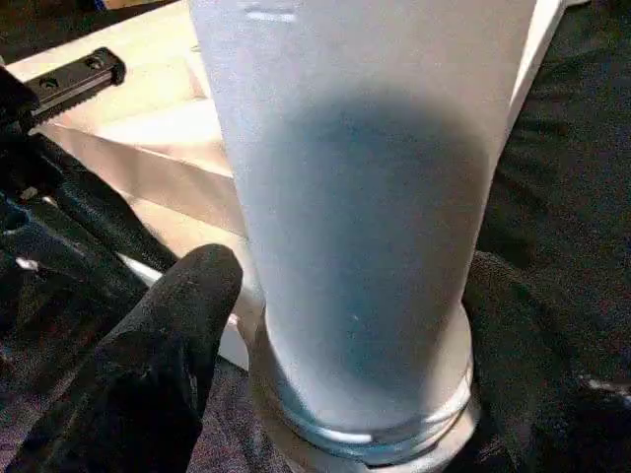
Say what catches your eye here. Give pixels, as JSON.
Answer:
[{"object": "leg", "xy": [366, 197]}]

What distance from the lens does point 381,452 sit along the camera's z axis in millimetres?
78
